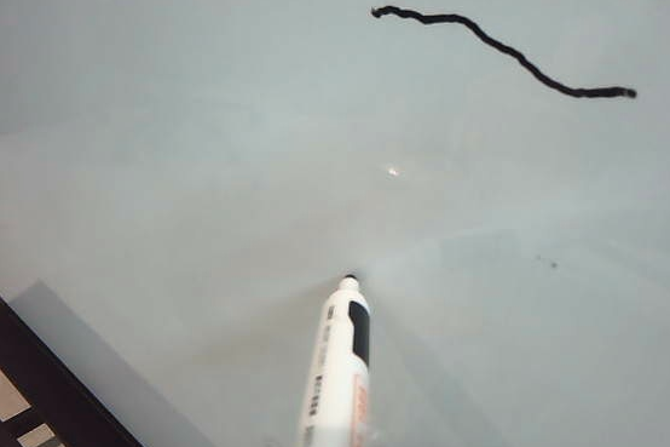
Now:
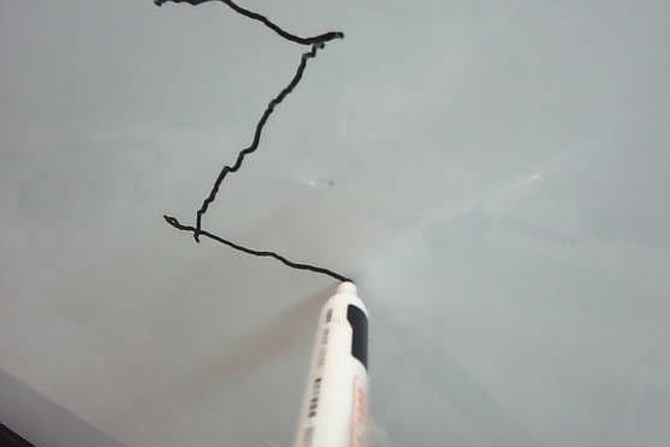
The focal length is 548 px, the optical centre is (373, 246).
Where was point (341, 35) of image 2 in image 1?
[632, 94]
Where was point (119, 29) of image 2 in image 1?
[317, 36]
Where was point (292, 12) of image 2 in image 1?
[564, 53]
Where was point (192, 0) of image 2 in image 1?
[424, 18]
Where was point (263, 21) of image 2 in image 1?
[517, 58]
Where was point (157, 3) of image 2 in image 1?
[375, 13]
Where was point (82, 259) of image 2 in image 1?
[213, 267]
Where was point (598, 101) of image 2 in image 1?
out of view
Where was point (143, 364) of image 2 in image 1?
[255, 385]
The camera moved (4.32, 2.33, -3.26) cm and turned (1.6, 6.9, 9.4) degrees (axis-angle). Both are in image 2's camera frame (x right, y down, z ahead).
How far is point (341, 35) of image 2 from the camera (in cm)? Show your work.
Same point in image 1: (632, 94)
Lens distortion: small
Corrected for the turn = (632, 94) rotated by (-1.6, -6.9, -9.4) degrees = (529, 84)
Disparity in x = 529 - 341 = 188 px
Pixels from centre = 529 - 373 = 156 px
Depth = (focal length · move right - pixels from centre · move ahead) / disparity = (548 · 4.32 - 156 · (-3.26)) / 188 = (2367.36 - (-508.56)) / 188 = 2875.92 / 188 = 15.3 cm
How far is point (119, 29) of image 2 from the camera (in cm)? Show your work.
Same point in image 1: (317, 36)
Lens distortion: small
Corrected for the turn = (317, 36) rotated by (-1.6, -6.9, -9.4) degrees = (217, 66)
Disparity in x = 217 - 119 = 98 px
Pixels from centre = 217 - 373 = -156 px
Depth = (focal length · move right - pixels from centre · move ahead) / disparity = (548 · 4.32 - (-156) · (-3.26)) / 98 = (2367.36 - 508.56) / 98 = 1858.8 / 98 = 19.0 cm
